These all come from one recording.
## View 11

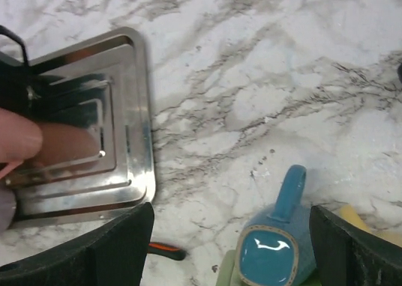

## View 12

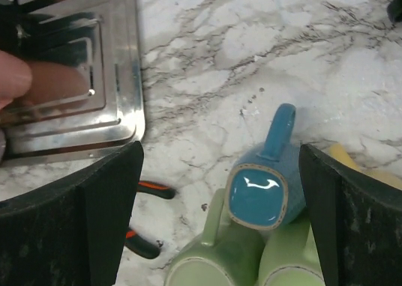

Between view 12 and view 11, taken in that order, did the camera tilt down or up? up
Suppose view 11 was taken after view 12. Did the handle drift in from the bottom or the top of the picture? the top
